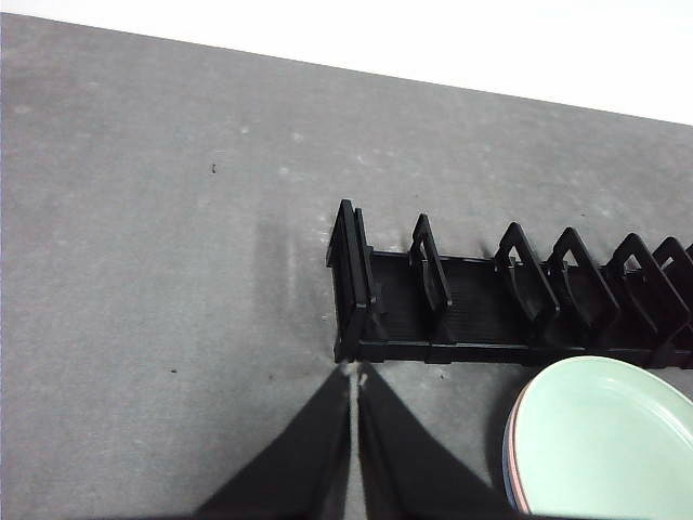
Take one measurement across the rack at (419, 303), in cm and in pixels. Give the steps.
Physical size: about 12.9 cm
Edges: (508, 362), (511, 223)
Size in pixels = sqrt((511 - 508)^2 + (362 - 223)^2) = 139 px
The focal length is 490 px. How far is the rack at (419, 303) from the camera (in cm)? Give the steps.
Depth = focal length * physical size / size in pixels = 490 * 12.9 / 139 = 45.5 cm
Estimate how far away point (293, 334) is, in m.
0.416
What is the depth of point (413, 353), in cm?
41.7
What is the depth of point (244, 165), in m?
0.552
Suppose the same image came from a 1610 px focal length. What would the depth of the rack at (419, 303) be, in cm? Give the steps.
Depth = focal length * physical size / size in pixels = 1610 * 12.9 / 139 = 149.4 cm
